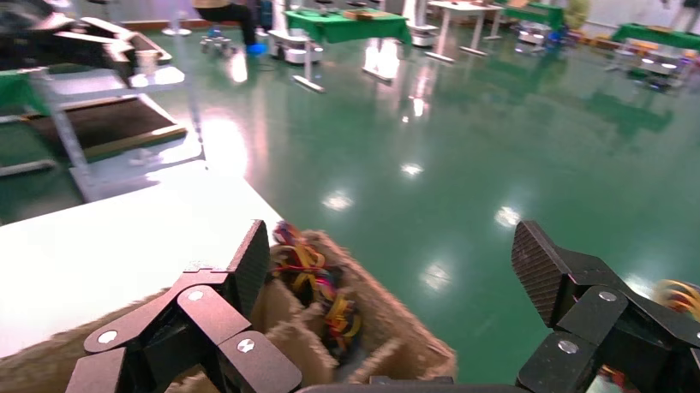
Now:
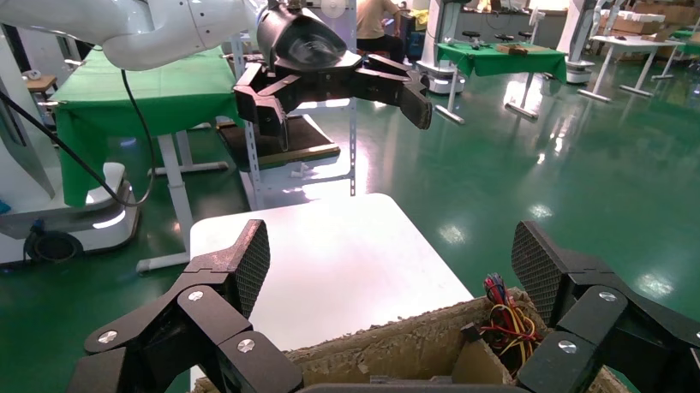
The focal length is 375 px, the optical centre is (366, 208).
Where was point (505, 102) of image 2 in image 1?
[364, 68]
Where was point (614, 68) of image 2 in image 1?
[456, 31]
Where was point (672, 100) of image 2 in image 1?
[502, 58]
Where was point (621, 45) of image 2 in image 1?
[455, 10]
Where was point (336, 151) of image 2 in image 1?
[182, 132]
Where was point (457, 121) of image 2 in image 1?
[317, 90]
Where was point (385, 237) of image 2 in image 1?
[226, 211]
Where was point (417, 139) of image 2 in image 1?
[279, 112]
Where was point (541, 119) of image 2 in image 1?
[400, 82]
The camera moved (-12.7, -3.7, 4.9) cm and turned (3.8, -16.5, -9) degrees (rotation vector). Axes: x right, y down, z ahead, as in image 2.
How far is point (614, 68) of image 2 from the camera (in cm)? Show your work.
Match in image 1: (456, 31)
Lens distortion: small
With the camera's turn undone = (456, 31) rotated by (-3.8, 16.5, 9) degrees = (606, 66)
Disparity in x = 606 - 614 = -8 px, too small to triangulate
Depth by eye ≈ 577.6 cm
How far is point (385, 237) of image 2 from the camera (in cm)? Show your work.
Match in image 1: (226, 211)
Lens distortion: small
With the camera's turn undone = (226, 211) rotated by (-3.8, 16.5, 9) degrees = (339, 223)
Disparity in x = 339 - 385 = -46 px
Pixels from centre = 339 - 366 = -27 px
Depth = (focal length * move right - pixels from centre * move ahead) / disparity = (375 * (-12.7) - (-27) * 4.9) / (-46) = (-4762.5 - (-132.3)) / (-46) = -4630.2 / (-46) = 100.7 cm
